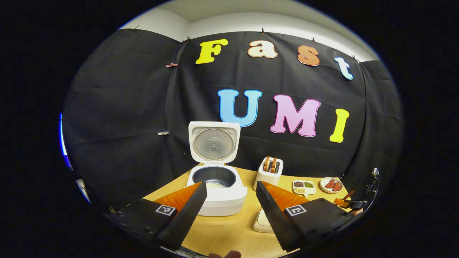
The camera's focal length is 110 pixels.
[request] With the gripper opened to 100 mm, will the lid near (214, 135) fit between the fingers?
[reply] nope
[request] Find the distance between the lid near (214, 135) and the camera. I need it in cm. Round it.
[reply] 53 cm
